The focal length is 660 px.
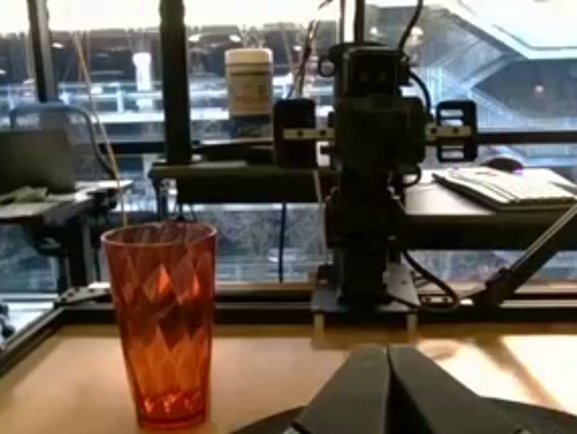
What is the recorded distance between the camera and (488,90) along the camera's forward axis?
124.62 inches

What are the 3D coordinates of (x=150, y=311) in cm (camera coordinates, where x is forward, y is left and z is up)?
(50.5, 10.6, -7.3)

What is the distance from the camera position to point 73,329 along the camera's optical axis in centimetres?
78.8

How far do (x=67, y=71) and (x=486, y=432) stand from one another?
349.8 centimetres

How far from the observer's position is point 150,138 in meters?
3.278

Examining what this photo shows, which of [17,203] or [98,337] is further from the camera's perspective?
[17,203]

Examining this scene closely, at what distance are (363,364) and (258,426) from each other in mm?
451

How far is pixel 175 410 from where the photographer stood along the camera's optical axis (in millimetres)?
531

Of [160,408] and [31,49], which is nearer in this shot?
[160,408]

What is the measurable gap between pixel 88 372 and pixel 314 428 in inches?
24.92

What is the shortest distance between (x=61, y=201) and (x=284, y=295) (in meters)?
1.417

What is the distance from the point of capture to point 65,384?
0.631m

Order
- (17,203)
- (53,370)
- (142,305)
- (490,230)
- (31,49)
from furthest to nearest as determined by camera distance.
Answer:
(31,49) > (17,203) > (490,230) > (53,370) > (142,305)

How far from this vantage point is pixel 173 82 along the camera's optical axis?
1.121 m

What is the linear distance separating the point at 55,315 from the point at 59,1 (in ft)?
9.400

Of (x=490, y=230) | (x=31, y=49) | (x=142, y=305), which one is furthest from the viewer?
(x=31, y=49)

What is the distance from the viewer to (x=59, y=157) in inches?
85.89

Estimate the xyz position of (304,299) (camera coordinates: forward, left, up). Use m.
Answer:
(0.811, -0.021, -0.103)

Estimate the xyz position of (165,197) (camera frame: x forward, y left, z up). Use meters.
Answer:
(1.160, 0.216, 0.032)

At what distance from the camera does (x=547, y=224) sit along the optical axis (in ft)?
3.130

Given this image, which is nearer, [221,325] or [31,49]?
[221,325]

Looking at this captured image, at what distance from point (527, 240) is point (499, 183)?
0.211 meters

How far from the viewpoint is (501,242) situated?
3.197 ft
